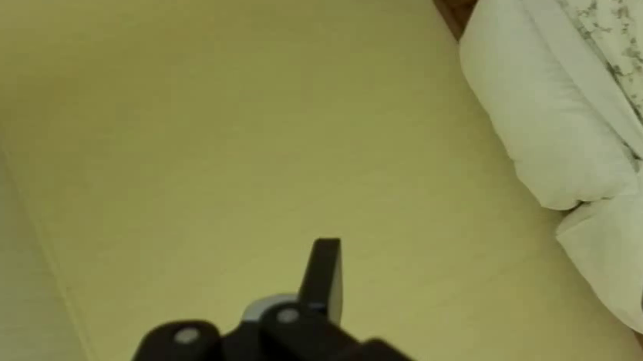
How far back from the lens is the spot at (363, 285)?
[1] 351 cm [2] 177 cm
[2]
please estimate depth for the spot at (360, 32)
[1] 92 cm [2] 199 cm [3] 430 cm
[2]
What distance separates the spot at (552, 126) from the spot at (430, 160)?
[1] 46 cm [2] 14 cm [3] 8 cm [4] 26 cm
[1]
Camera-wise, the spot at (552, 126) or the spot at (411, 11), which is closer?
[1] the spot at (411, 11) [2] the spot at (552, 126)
[2]
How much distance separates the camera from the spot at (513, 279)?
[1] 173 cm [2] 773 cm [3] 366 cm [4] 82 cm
[1]
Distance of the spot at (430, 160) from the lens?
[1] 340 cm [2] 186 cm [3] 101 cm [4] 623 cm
[2]
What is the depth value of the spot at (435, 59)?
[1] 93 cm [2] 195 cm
[2]
